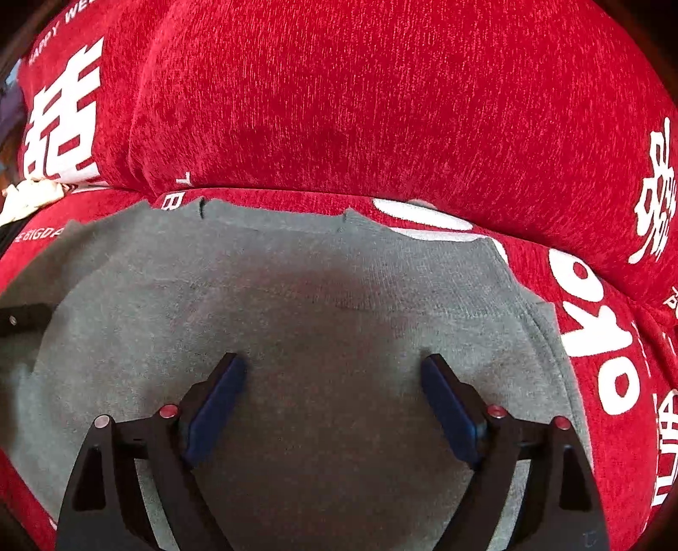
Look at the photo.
I want to know how far the red sofa cover located at (382, 106) is from the camera. (in mm) A rough figure will do. Answer: 145
The spot at pixel (475, 276) — depth? (in mm) A rough figure will do. Answer: 161
Camera distance of the spot at pixel (230, 108)? (in mm) A rough figure will do. Answer: 161
how far past the spot at pixel (336, 500) is the spot at pixel (507, 125), depth-wise
(in mm) A rough figure will do. Answer: 44
Find the real distance, not the image one, between the spot at pixel (230, 108) and the red sofa cover located at (382, 106). (in mm) A rough figure will do. Answer: 119
need distance the spot at pixel (392, 365) to the spot at pixel (507, 125)
(in mm) A rough figure will do. Answer: 181
Say the depth of the spot at pixel (522, 285). (in mm) A rough figure will do. Answer: 172
